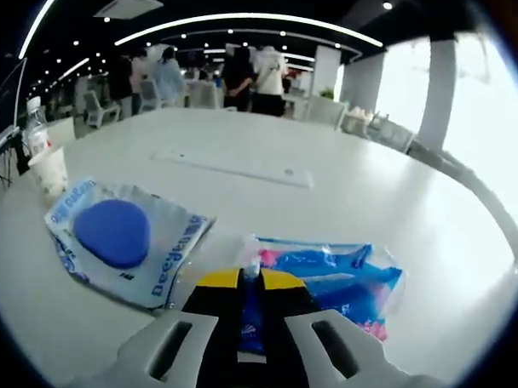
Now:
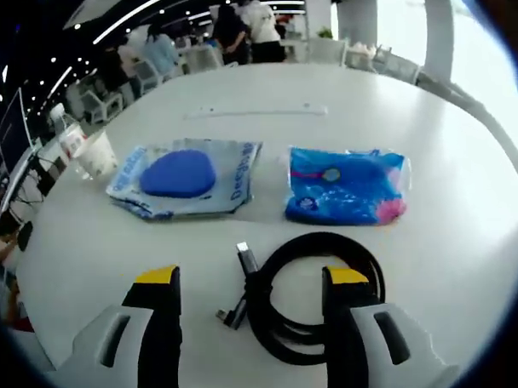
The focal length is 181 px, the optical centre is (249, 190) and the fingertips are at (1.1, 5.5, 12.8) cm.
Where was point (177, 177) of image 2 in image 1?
[107, 235]
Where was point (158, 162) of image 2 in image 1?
[98, 207]
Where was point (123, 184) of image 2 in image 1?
[62, 216]
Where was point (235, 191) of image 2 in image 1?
[158, 284]
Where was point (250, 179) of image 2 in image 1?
[177, 276]
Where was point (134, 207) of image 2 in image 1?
[61, 250]
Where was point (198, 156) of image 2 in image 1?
[137, 216]
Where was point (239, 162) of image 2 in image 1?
[176, 243]
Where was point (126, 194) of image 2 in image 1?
[59, 231]
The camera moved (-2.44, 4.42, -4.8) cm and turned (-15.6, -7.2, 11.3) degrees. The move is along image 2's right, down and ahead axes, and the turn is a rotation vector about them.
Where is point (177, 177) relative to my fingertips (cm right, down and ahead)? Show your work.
Match in image 1: (107, 235)
Lens distortion: too large to triangulate
Estimated depth ≈ 20.1 cm
Right of the camera ≈ -8.5 cm
Down from the camera ≈ -1.6 cm
From the fingertips = (right, down, depth) − fingertips = (-8.5, -1.6, 20.1) − (1.1, 5.5, 12.8) = (-9.6, -7.1, 7.3) cm
Between the fingers? no
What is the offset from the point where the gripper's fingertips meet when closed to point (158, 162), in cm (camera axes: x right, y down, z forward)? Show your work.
Match in image 1: (98, 207)
Lens distortion: too large to triangulate
Estimated depth ≈ 22.4 cm
Right of the camera ≈ -12.5 cm
Down from the camera ≈ -3.8 cm
From the fingertips = (right, down, depth) − fingertips = (-12.5, -3.8, 22.4) − (1.1, 5.5, 12.8) = (-13.6, -9.3, 9.6) cm
Between the fingers? no
